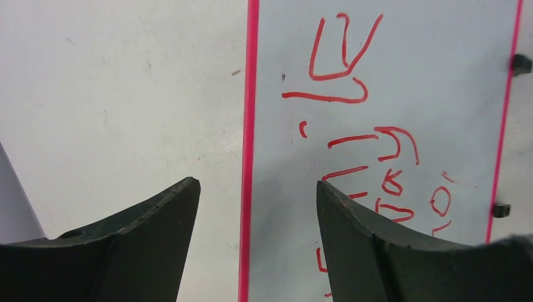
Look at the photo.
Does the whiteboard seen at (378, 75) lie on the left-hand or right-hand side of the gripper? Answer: right
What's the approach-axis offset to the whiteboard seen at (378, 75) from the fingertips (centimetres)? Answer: 9.5
